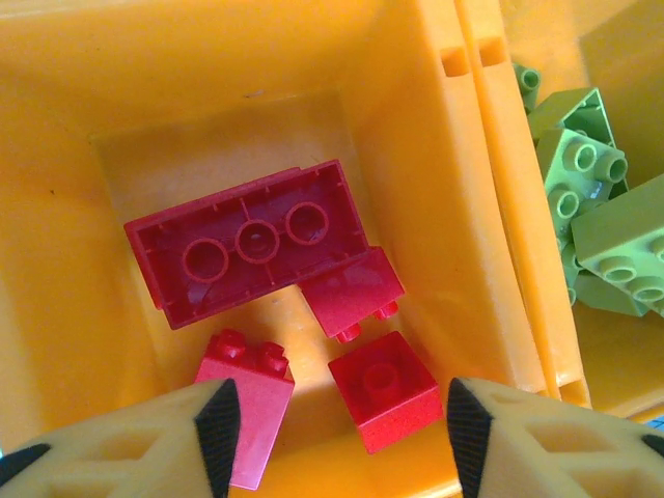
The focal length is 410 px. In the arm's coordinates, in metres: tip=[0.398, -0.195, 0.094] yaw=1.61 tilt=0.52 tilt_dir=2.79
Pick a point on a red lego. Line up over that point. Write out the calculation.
Red lego: pixel (388, 389)
Where the gripper would land: (302, 338)
Gap right in the picture ≈ 0.027 m
Gap up in the picture ≈ -0.015 m
Picture right, in the arm's axes = (cos(yaw), sin(yaw)) = (cos(1.61), sin(1.61)) = (-0.039, 0.999)
Picture up, in the arm's axes = (-sin(yaw), cos(yaw)) = (-0.999, -0.039)
Move = gap right * picture right + gap up * picture up = 0.027 * (-0.039, 0.999) + (-0.015) * (-0.999, -0.039) = (0.014, 0.028) m
Target = tip + move = (0.398, -0.195) + (0.014, 0.028) = (0.412, -0.167) m
Distance to move = sqrt(0.014^2 + 0.028^2) = 0.031 m
Lined up before moving (within 0.02 m)? 0.031 >= 0.02, so no
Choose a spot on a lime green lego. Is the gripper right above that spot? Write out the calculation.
Lime green lego: pixel (618, 236)
Where the gripper would land: (302, 338)
Gap right in the picture ≈ 0.091 m
Gap up in the picture ≈ 0.037 m
Picture right, in the arm's axes = (cos(yaw), sin(yaw)) = (cos(1.61), sin(1.61)) = (-0.039, 0.999)
Picture up, in the arm's axes = (-sin(yaw), cos(yaw)) = (-0.999, -0.039)
Move = gap right * picture right + gap up * picture up = 0.091 * (-0.039, 0.999) + 0.037 * (-0.999, -0.039) = (-0.041, 0.089) m
Target = tip + move = (0.398, -0.195) + (-0.041, 0.089) = (0.357, -0.106) m
Distance to move = sqrt((-0.041)^2 + 0.089^2) = 0.098 m
Lined up (within 0.02 m)? 0.098 >= 0.02, so no
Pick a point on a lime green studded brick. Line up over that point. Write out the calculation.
Lime green studded brick: pixel (582, 168)
Where the gripper would land: (302, 338)
Gap right in the picture ≈ 0.089 m
Gap up in the picture ≈ 0.062 m
Picture right, in the arm's axes = (cos(yaw), sin(yaw)) = (cos(1.61), sin(1.61)) = (-0.039, 0.999)
Picture up, in the arm's axes = (-sin(yaw), cos(yaw)) = (-0.999, -0.039)
Move = gap right * picture right + gap up * picture up = 0.089 * (-0.039, 0.999) + 0.062 * (-0.999, -0.039) = (-0.065, 0.086) m
Target = tip + move = (0.398, -0.195) + (-0.065, 0.086) = (0.333, -0.109) m
Distance to move = sqrt((-0.065)^2 + 0.086^2) = 0.108 m
Lined up before moving (within 0.02 m)? 0.108 >= 0.02, so no
